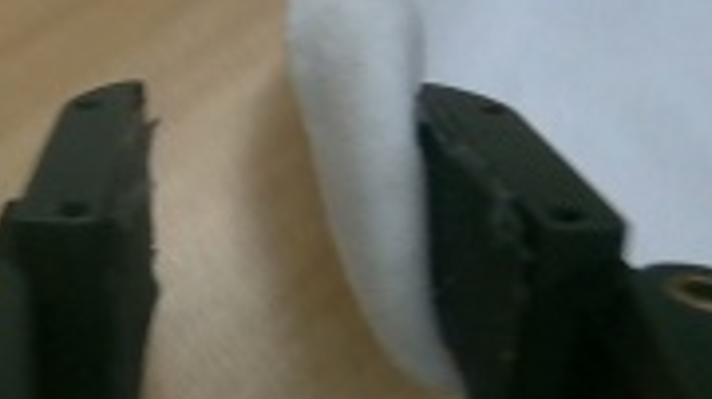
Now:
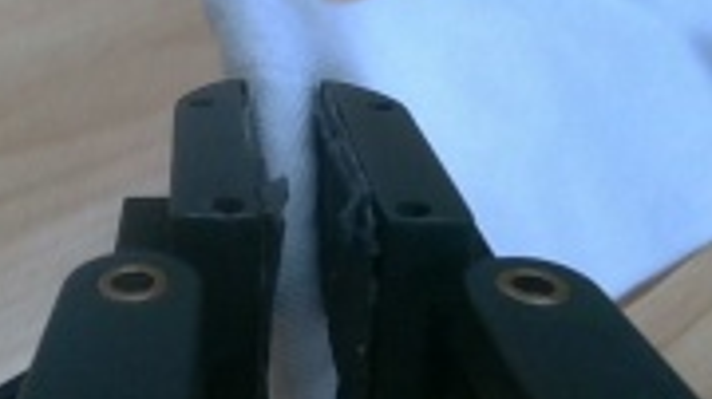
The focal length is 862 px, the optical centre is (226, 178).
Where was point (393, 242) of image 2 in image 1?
on the gripper
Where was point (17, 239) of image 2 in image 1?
out of view
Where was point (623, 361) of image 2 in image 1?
on the gripper
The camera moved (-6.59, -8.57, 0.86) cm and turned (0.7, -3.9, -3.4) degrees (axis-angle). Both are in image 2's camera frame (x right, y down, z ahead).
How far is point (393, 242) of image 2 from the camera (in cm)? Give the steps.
Same point in image 1: it moves with the camera, so can't triangulate
Estimated depth ≈ 8.1 cm
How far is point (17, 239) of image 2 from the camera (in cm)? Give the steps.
Same point in image 1: out of view, so can't triangulate
Estimated depth ≈ 15.9 cm
